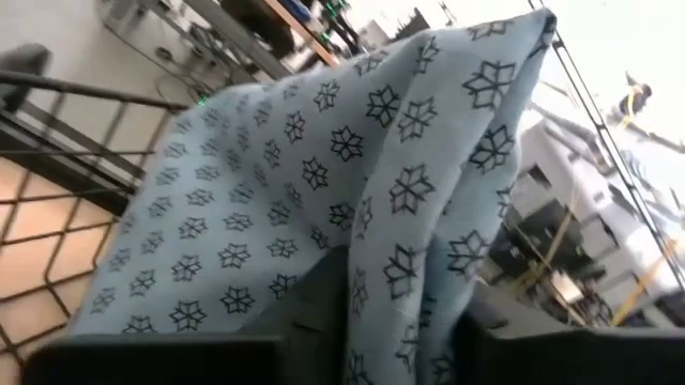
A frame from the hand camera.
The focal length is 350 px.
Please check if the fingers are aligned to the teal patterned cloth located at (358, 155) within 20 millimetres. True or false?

false

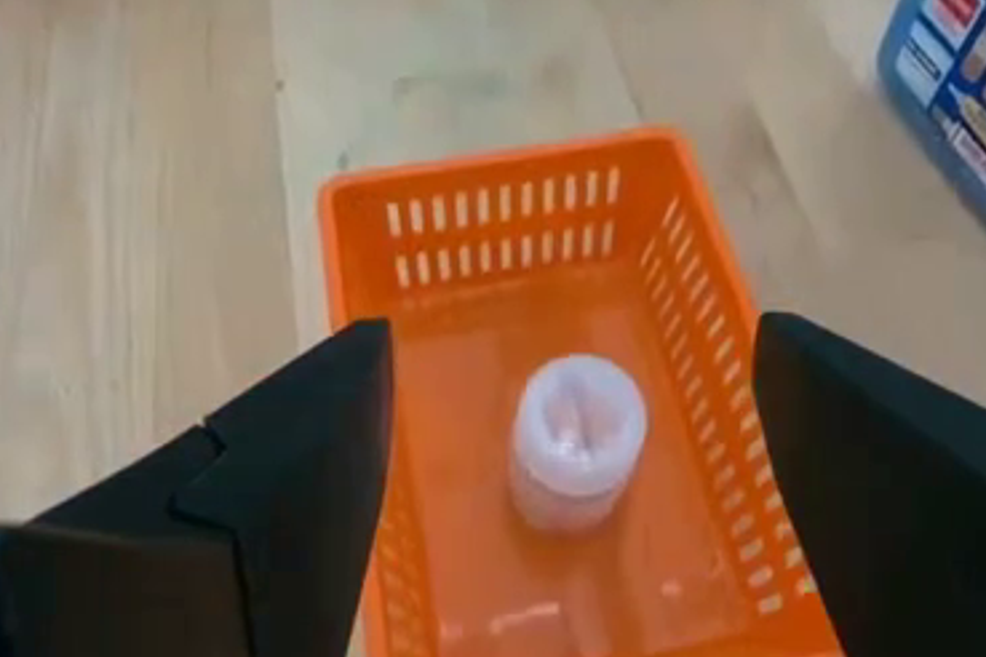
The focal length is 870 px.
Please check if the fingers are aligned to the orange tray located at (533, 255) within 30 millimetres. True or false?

false

